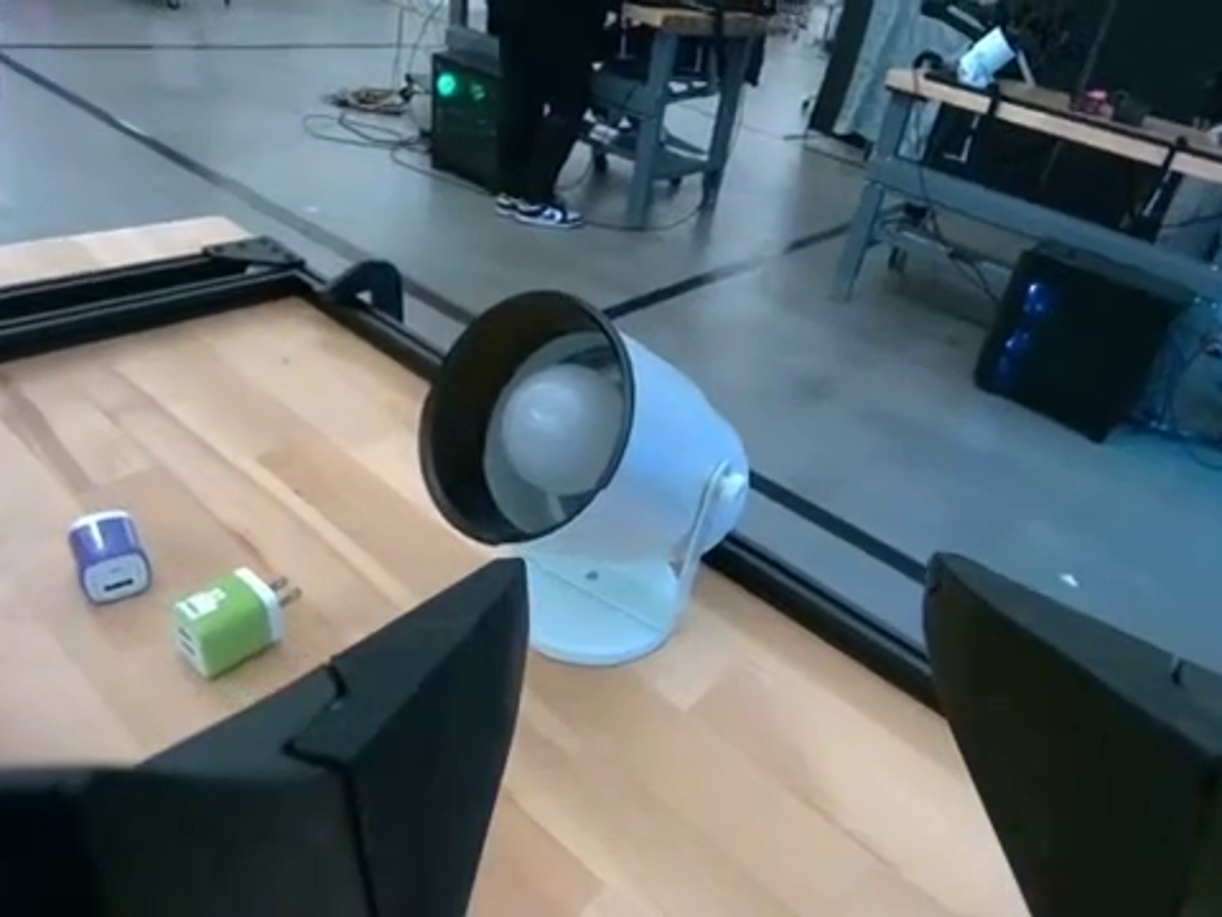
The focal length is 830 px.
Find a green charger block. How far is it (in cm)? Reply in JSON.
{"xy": [230, 615], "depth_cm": 37.7}
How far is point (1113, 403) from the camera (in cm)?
260.0
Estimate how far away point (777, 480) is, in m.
2.154
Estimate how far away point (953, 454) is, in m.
2.429
